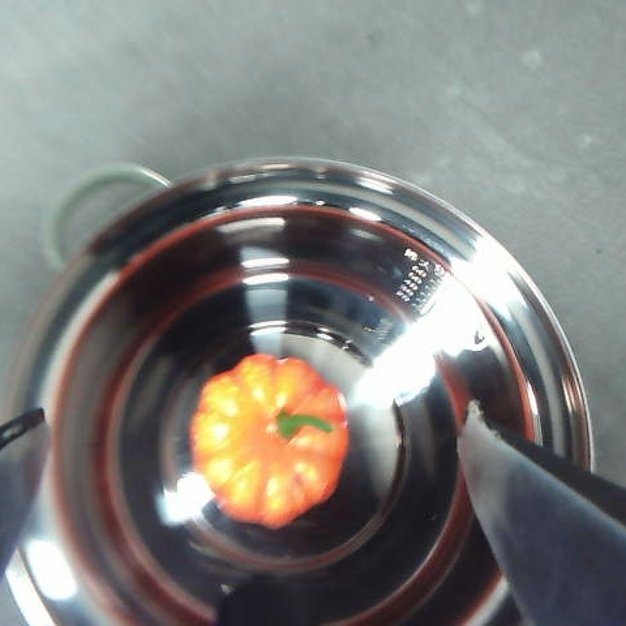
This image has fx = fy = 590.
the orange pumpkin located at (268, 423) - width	2.9 inches
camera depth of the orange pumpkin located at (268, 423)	10.4 inches
